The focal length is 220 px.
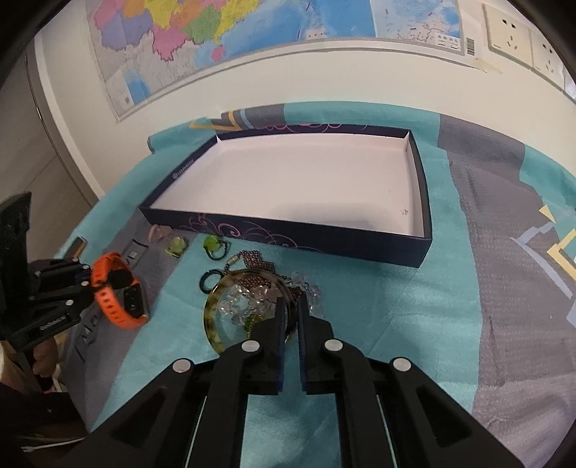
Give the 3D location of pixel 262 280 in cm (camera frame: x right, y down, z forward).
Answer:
(-1.7, 2.0, 13.5)

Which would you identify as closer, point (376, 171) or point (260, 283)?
point (260, 283)

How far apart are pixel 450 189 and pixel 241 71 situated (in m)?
0.39

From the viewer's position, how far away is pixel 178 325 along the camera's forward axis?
0.15m

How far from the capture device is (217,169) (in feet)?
0.95

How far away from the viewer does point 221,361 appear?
0.07 metres

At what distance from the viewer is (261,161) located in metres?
0.28

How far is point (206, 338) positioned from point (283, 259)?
0.08m

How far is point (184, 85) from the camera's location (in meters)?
0.35

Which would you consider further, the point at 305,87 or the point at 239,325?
the point at 305,87

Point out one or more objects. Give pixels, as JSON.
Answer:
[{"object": "mottled bangle", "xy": [230, 309]}]

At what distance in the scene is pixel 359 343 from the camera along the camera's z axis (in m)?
0.12

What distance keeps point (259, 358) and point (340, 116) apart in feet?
1.13

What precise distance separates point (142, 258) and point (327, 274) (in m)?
0.20

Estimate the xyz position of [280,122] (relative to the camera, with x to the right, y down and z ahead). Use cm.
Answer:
(-1.5, -22.1, 34.1)

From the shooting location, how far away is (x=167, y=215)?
0.671ft

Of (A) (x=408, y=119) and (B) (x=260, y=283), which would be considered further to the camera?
(A) (x=408, y=119)

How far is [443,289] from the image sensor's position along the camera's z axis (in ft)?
0.41
